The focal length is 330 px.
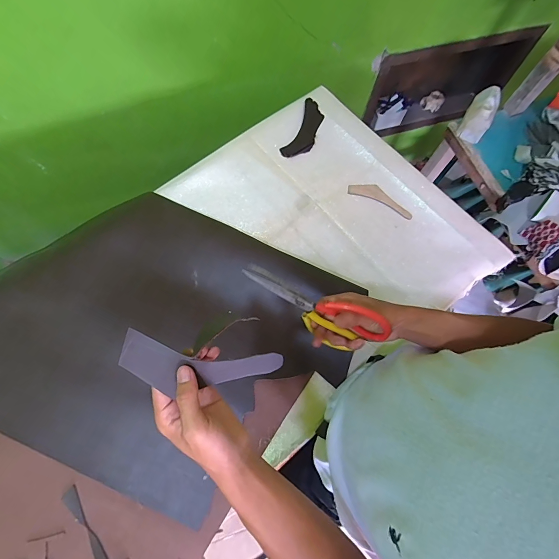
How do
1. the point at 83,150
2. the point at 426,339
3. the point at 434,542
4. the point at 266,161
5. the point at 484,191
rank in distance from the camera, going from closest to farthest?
the point at 434,542 → the point at 426,339 → the point at 266,161 → the point at 484,191 → the point at 83,150

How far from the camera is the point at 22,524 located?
20.06 inches

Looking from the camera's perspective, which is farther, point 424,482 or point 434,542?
point 424,482

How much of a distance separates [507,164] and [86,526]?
1264 mm

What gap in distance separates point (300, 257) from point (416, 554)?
20.76 inches

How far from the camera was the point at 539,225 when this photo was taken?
0.826m

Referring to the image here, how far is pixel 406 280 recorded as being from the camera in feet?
2.253

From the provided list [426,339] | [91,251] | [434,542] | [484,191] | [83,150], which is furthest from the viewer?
[83,150]

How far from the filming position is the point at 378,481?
30.0cm

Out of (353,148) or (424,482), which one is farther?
(353,148)

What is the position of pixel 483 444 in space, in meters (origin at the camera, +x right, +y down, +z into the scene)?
(0.145, 0.118, 0.234)

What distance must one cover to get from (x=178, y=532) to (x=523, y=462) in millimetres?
515

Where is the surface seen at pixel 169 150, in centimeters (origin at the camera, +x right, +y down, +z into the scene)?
(-38.4, -44.8, 114.4)

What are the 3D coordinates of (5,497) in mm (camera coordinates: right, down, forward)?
(-431, 343, 519)

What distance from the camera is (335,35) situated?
1.350 metres

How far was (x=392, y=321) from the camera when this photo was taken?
0.446 metres

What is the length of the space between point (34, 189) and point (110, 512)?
1083 mm

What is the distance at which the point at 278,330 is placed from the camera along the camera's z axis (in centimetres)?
61.4

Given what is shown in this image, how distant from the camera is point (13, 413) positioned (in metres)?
0.564

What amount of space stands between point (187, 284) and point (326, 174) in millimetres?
401

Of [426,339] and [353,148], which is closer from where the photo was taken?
[426,339]

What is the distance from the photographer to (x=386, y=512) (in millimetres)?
272

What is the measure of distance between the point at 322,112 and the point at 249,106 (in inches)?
16.69
